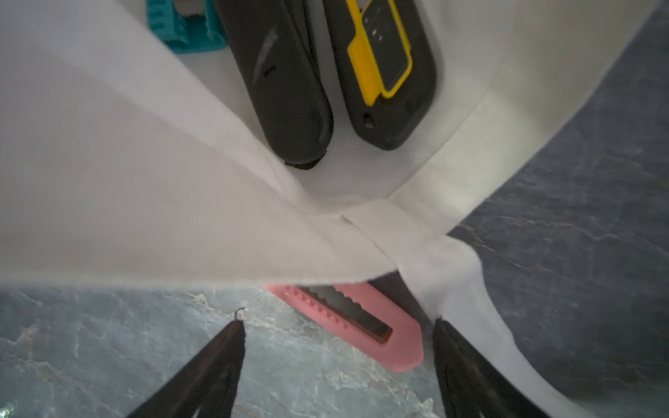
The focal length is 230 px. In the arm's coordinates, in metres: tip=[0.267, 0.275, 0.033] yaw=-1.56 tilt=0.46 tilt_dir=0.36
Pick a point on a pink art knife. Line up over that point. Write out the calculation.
Pink art knife: at (366, 330)
Where the gripper would land: (341, 321)
Gap right in the image ≈ 0.011 m
Gap up in the image ≈ -0.004 m
Image right, in the arm's axes = (cos(yaw), sin(yaw)) = (cos(-1.56), sin(-1.56)) = (0.011, -1.000)
Image up, in the arm's axes = (-sin(yaw), cos(yaw)) = (1.000, 0.011)
Move = gap right × image right + gap up × image up = 0.011 × (0.011, -1.000) + (-0.004) × (1.000, 0.011) = (-0.004, -0.011) m
Goal = tip + move = (0.267, 0.275) + (-0.004, -0.011) = (0.263, 0.264) m
Distance to move = √((-0.004)² + (-0.011)²) = 0.012 m
Lined up before the move (within 0.02 m)? 0.012 < 0.02, so yes
